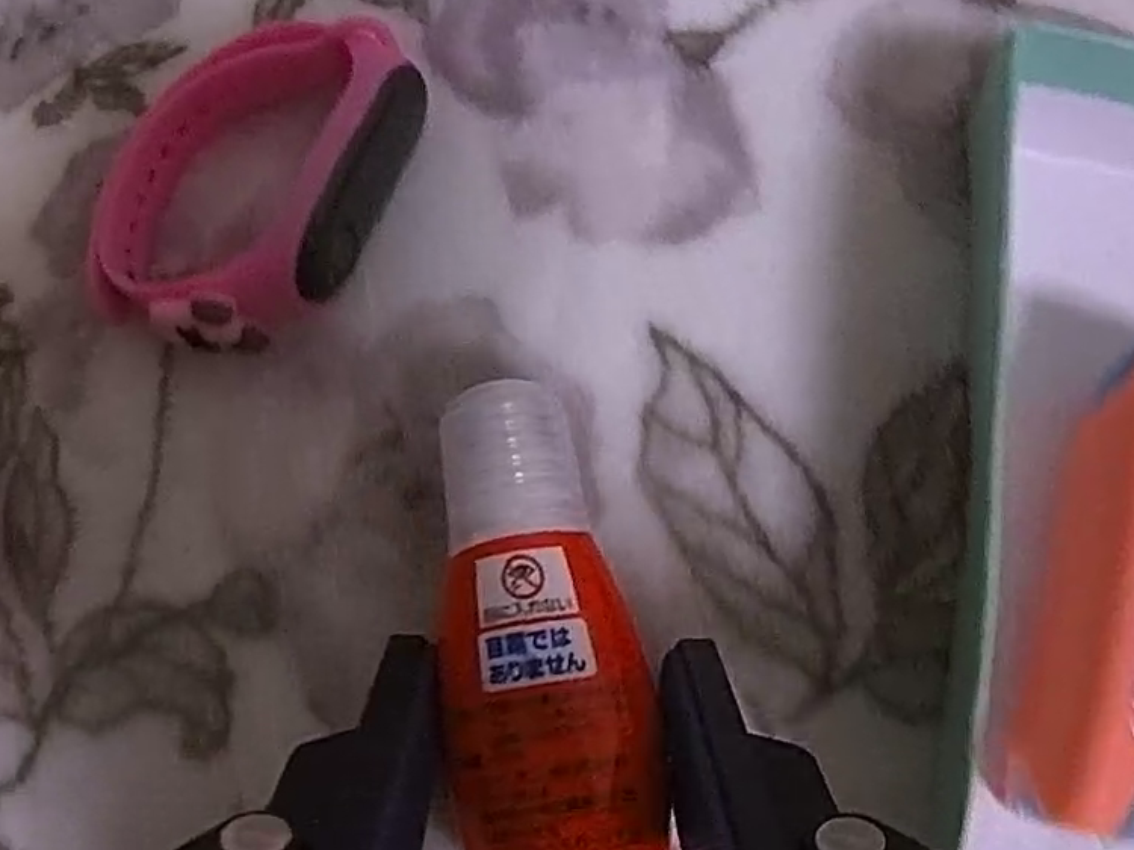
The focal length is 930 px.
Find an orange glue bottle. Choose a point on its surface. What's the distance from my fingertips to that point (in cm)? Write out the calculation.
Where the fingertips would meet: pixel (547, 674), depth ≈ 12.9 cm
Orange glue bottle: pixel (543, 673), depth ≈ 10.8 cm
Forward = object depth − fingertip depth = 10.8 − 12.9 = -2.1 cm
Right of the fingertips ≈ -0.1 cm
Down from the fingertips ≈ -0.6 cm
Total distance = √(forward² + right² + down²) = √((-2.1)² + (-0.1)² + (-0.6)²) = 2.2 cm
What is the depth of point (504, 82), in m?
0.159
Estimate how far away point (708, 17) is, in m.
0.158
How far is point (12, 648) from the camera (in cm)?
14.0
